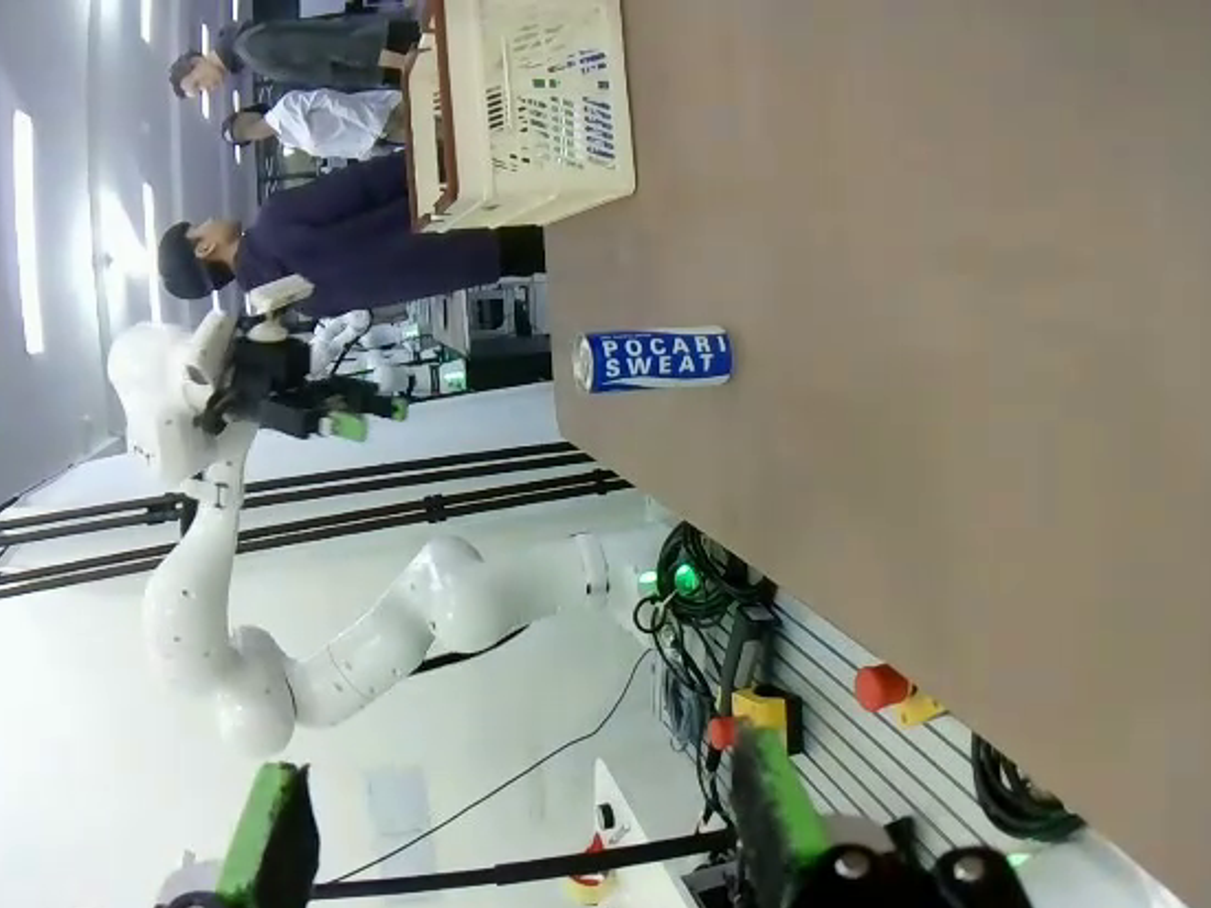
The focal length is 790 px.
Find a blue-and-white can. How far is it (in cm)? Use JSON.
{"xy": [656, 359], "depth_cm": 64.7}
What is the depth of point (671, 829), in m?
1.168
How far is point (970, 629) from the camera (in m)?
0.415
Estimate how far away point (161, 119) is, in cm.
451.8
